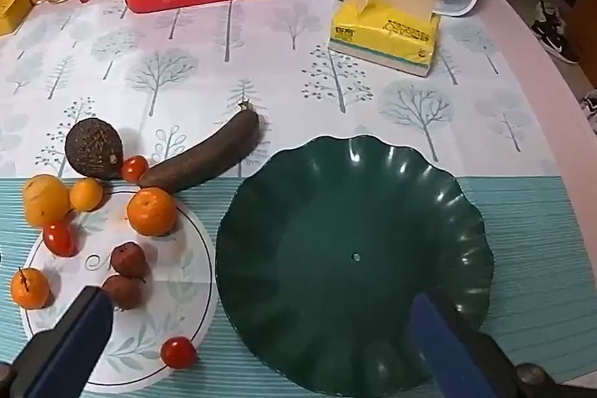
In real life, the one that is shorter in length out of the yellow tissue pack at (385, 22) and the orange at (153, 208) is the orange.
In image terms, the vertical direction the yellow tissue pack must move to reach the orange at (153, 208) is down.
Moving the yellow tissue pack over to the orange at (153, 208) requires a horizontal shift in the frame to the left.
